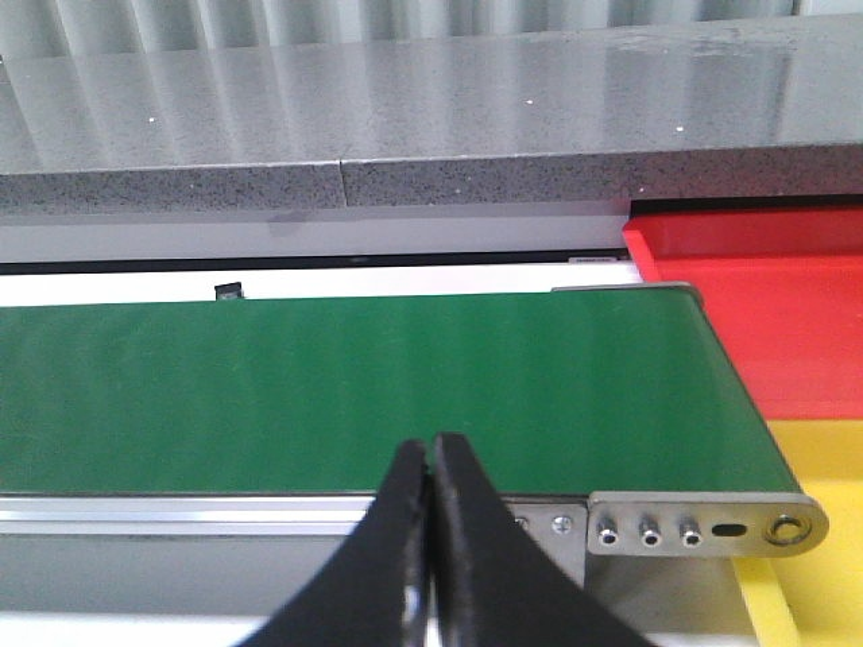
Q1. What's the remaining forward stroke to the red tray @ (794, 309)?
A1. about 33.1 centimetres

Q2. How far must you still advance to be level with the yellow tray @ (823, 458)?
A2. about 18.0 centimetres

Q3. Identify whether the yellow tray @ (823, 458) is left or right of the gripper in the image.
A3. right

